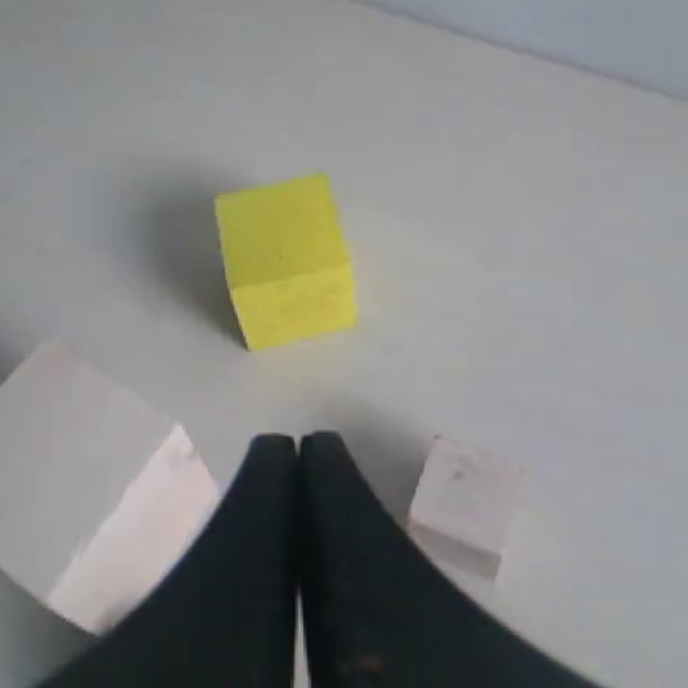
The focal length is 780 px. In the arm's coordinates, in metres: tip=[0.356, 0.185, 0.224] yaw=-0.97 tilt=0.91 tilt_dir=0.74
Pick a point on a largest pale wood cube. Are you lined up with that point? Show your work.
Largest pale wood cube: pixel (59, 473)
Going straight down, the gripper lands at: (381, 658)
Offset right in the image ≈ -0.120 m
Offset up in the image ≈ 0.060 m
Image right, in the arm's axes = (cos(yaw), sin(yaw)) = (cos(-0.97), sin(-0.97)) = (0.565, -0.825)
Image up, in the arm's axes = (-sin(yaw), cos(yaw)) = (0.825, 0.565)
Move = offset right × image right + offset up × image up = -0.120 × (0.565, -0.825) + 0.060 × (0.825, 0.565) = (-0.018, 0.133) m
Target = tip + move = (0.356, 0.185) + (-0.018, 0.133) = (0.338, 0.318) m
Length of the move = √((-0.018)² + 0.133²) = 0.134 m
Lined up (within 0.02 m)? 0.134 ≥ 0.02, so no
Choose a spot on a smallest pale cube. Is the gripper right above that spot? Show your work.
Smallest pale cube: pixel (466, 505)
Going straight down, the gripper lands at: (381, 658)
Offset right in the image ≈ 0.040 m
Offset up in the image ≈ 0.054 m
Image right, in the arm's axes = (cos(yaw), sin(yaw)) = (cos(-0.97), sin(-0.97)) = (0.565, -0.825)
Image up, in the arm's axes = (-sin(yaw), cos(yaw)) = (0.825, 0.565)
Move = offset right × image right + offset up × image up = 0.040 × (0.565, -0.825) + 0.054 × (0.825, 0.565) = (0.067, -0.002) m
Target = tip + move = (0.356, 0.185) + (0.067, -0.002) = (0.423, 0.183) m
Length of the move = √(0.067² + (-0.002)²) = 0.067 m
Lined up (within 0.02 m)? 0.067 ≥ 0.02, so no
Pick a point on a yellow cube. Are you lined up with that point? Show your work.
Yellow cube: pixel (286, 257)
Going straight down, the gripper lands at: (381, 658)
Offset right in the image ≈ -0.034 m
Offset up in the image ≈ 0.168 m
Image right, in the arm's axes = (cos(yaw), sin(yaw)) = (cos(-0.97), sin(-0.97)) = (0.565, -0.825)
Image up, in the arm's axes = (-sin(yaw), cos(yaw)) = (0.825, 0.565)
Move = offset right × image right + offset up × image up = -0.034 × (0.565, -0.825) + 0.168 × (0.825, 0.565) = (0.119, 0.123) m
Target = tip + move = (0.356, 0.185) + (0.119, 0.123) = (0.475, 0.308) m
Length of the move = √(0.119² + 0.123²) = 0.171 m
Lined up (within 0.02 m)? 0.171 ≥ 0.02, so no
